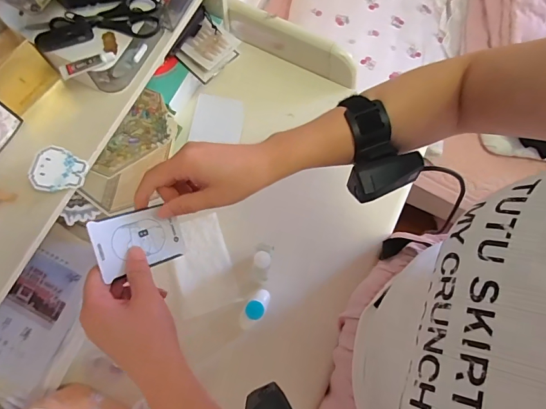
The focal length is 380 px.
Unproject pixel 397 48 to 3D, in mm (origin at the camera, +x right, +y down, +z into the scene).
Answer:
(305, -383, 944)

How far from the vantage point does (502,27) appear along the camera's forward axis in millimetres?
933

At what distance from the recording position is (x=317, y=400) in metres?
0.560

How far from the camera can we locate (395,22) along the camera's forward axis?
0.961 metres

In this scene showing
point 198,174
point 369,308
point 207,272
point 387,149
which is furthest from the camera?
point 207,272

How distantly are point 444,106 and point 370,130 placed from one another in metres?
0.068

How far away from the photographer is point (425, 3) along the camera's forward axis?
97.6cm

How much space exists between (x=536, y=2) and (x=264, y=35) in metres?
0.704

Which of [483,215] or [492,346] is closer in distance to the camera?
[492,346]

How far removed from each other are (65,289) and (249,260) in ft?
0.879

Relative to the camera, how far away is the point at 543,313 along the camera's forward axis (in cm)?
19.2

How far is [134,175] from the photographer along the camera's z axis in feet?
1.872

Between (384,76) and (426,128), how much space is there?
24.32 inches

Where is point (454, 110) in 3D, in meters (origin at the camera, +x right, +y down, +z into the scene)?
(0.162, -0.084, 0.345)

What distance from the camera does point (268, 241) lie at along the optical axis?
62.6 centimetres

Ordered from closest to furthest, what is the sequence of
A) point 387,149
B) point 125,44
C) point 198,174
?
point 198,174 < point 387,149 < point 125,44

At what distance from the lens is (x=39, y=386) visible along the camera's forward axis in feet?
1.702

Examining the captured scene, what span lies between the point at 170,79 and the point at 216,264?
1.056ft

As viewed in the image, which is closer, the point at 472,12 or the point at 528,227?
the point at 528,227

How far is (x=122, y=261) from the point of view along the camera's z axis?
32.7cm

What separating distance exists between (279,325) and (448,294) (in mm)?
391

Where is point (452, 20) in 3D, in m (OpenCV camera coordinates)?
(0.446, -0.458, 0.958)
